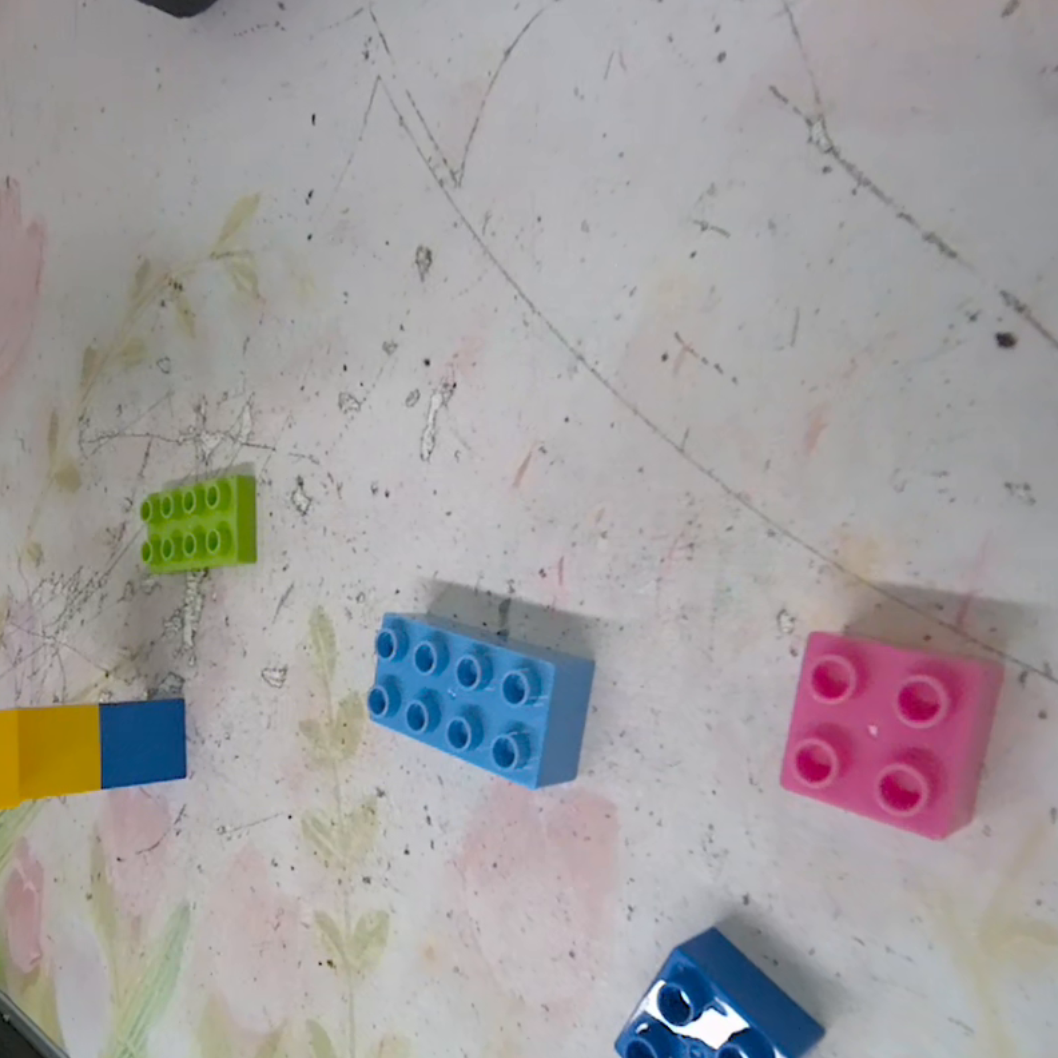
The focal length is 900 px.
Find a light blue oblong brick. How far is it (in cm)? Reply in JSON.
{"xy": [476, 699], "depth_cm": 24.6}
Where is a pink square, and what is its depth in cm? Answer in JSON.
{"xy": [889, 735], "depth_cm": 17.5}
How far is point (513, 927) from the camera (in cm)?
26.1
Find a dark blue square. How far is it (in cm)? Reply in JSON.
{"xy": [715, 1038], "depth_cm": 19.9}
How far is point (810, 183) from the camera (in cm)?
20.3
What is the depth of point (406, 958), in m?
0.290
